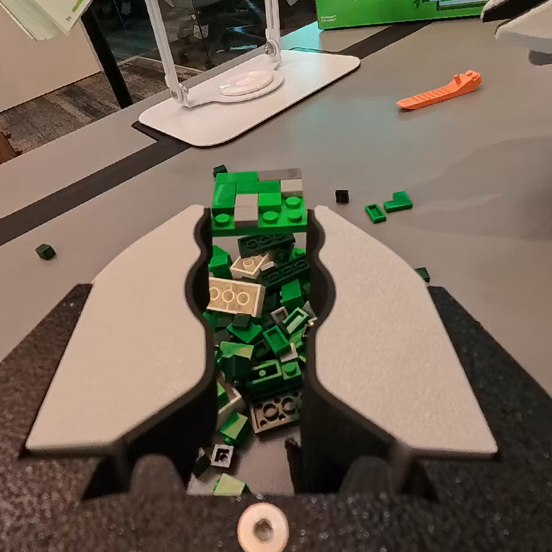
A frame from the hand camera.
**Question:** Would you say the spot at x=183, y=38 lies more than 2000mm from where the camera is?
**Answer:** yes

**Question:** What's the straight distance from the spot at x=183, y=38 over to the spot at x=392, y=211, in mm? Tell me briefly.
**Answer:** My estimate is 3650mm.

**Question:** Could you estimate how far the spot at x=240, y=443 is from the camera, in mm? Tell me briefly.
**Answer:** Somewhere near 172mm.

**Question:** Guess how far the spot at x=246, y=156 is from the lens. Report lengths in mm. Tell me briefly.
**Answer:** I'd estimate 353mm.

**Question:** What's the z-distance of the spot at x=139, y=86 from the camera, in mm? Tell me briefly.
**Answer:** Close to 2860mm.

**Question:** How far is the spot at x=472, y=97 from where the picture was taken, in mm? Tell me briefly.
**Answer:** It's about 348mm away.

